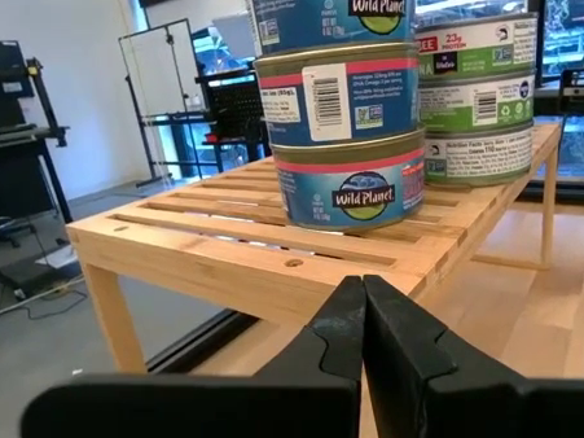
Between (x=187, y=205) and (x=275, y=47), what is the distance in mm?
149

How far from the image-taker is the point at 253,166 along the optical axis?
410mm

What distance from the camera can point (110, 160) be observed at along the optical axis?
4.703 metres

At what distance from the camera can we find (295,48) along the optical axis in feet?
0.603

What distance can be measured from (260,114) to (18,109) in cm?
146.7

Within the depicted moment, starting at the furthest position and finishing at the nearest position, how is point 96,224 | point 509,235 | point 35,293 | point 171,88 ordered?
point 171,88
point 35,293
point 509,235
point 96,224

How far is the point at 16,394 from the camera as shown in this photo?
5.782 feet

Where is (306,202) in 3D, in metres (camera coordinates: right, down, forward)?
(0.008, -0.008, 0.215)

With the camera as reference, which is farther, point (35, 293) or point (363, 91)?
point (35, 293)

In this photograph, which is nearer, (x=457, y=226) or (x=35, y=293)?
(x=457, y=226)

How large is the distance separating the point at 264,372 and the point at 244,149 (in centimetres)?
271.6

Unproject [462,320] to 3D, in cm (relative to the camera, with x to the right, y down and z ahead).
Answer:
(16.6, 9.9, 39.3)

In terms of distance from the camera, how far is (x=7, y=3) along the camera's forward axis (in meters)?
3.835

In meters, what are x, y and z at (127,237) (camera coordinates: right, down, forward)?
(-0.096, 0.011, 0.252)

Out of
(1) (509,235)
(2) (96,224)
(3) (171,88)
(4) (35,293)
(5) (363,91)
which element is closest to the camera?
(5) (363,91)

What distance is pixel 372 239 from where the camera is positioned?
0.653ft

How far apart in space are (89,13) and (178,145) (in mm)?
1512

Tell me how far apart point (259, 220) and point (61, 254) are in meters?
3.109

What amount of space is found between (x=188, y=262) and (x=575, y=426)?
0.652ft

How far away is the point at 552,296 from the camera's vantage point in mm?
405

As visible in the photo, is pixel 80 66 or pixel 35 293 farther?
pixel 80 66

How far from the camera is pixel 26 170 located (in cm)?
295.2

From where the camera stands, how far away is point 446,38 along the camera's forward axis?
22.4cm
